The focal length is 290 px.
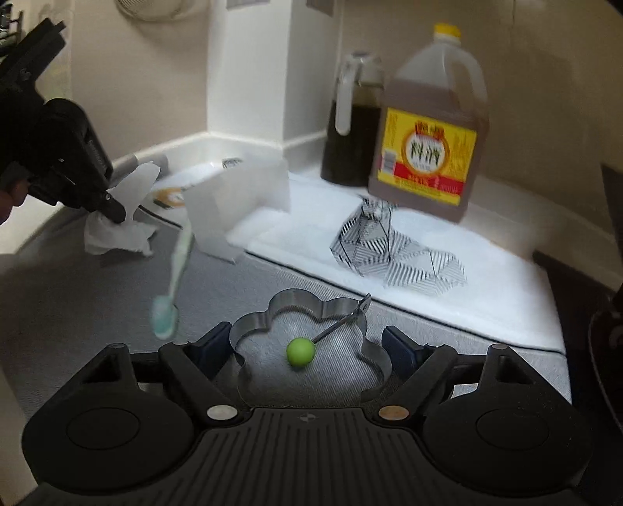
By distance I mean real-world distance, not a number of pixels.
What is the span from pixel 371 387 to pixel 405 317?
7.5 cm

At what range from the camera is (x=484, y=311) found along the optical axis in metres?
0.196

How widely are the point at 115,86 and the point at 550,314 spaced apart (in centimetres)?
52.6

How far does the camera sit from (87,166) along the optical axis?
142mm

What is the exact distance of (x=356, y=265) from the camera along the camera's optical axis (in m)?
0.237

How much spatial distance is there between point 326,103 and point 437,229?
284mm

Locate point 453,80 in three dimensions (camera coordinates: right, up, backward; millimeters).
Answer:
(166, 210, -263)

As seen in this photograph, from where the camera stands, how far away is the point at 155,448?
0.137 ft

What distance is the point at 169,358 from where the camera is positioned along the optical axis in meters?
0.079

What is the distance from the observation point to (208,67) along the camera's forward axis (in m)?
0.353

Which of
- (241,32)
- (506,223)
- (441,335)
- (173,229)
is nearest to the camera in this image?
(441,335)

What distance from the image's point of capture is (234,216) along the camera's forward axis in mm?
261

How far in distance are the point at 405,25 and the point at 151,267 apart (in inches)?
18.29

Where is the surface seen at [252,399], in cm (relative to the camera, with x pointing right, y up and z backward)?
(-2.7, -6.4, -12.3)

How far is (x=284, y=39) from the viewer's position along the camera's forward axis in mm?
290

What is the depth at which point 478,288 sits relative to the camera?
21.7 centimetres

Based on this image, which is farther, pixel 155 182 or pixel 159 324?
pixel 155 182

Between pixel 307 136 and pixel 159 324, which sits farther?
pixel 307 136

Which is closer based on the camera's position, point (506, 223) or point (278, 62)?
point (278, 62)

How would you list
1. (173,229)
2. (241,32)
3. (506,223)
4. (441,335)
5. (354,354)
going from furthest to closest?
(506,223) > (241,32) > (173,229) > (441,335) > (354,354)

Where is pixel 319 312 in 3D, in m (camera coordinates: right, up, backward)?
(0.005, -0.030, -0.168)

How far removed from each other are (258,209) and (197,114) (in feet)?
0.762

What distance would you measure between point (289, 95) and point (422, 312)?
12.29 inches
